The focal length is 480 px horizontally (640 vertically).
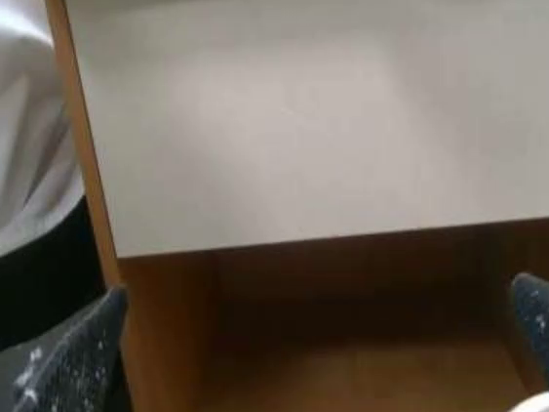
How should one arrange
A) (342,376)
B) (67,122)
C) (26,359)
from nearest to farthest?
(26,359)
(67,122)
(342,376)

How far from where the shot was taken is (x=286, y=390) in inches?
21.51

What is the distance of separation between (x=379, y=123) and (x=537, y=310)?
0.715 feet

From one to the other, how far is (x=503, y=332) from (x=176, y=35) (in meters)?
0.478

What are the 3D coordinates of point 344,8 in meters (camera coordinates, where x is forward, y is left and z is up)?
(0.300, -0.044, 0.091)

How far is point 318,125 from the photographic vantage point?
0.322 meters

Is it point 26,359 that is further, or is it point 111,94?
point 111,94

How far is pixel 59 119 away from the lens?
42.6 cm

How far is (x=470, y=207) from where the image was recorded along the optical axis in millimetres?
331

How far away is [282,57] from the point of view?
1.020ft

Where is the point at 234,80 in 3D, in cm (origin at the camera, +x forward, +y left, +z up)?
(31.7, 2.6, 6.1)

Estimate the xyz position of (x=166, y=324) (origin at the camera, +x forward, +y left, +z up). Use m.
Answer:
(0.449, 0.103, -0.086)

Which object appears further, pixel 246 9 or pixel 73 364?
pixel 246 9

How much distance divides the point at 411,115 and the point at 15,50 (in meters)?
0.292

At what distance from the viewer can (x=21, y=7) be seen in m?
0.385

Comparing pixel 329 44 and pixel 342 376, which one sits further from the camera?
pixel 342 376

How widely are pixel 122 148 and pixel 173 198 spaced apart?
4.3cm

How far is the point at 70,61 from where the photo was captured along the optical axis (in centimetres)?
32.0

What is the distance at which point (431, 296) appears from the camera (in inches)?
25.70

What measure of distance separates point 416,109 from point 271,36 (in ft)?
0.334

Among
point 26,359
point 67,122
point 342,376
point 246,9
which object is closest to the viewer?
point 26,359

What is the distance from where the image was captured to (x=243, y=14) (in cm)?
30.5

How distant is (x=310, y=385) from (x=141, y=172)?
306 millimetres
